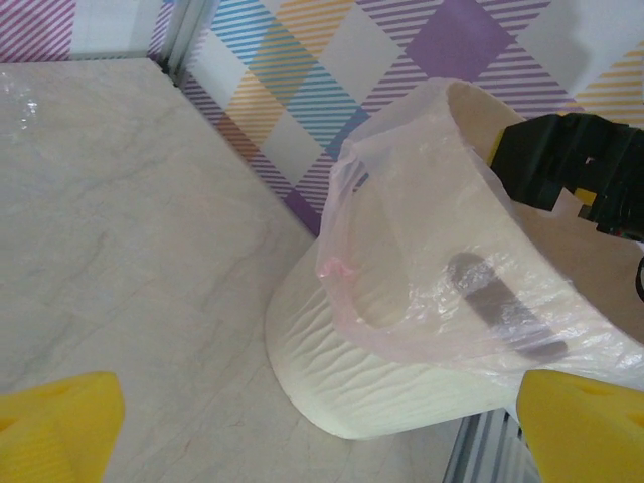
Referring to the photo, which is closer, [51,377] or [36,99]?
[51,377]

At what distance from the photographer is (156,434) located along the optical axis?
0.328 metres

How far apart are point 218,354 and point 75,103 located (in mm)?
352

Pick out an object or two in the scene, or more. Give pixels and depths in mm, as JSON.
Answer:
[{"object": "thin liner", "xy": [403, 292], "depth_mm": 256}]

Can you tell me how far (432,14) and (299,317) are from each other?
0.373 meters

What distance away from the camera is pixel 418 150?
9.93 inches

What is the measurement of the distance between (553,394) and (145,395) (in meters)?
0.341

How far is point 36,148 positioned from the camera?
41.4cm

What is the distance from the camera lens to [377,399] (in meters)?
0.339

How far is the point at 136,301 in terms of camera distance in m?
0.383

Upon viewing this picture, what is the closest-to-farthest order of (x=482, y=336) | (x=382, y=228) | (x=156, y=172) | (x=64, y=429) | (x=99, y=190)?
(x=64, y=429), (x=482, y=336), (x=382, y=228), (x=99, y=190), (x=156, y=172)

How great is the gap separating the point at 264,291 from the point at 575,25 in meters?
0.432

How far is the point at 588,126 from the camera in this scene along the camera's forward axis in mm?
236

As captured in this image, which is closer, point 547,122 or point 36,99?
point 547,122

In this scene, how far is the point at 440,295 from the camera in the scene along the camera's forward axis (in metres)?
0.238

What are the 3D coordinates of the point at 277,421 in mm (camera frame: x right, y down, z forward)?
(-39, 178, 392)

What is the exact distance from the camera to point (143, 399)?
33.7cm

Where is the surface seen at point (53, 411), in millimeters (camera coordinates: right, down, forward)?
(-47, 30, 71)
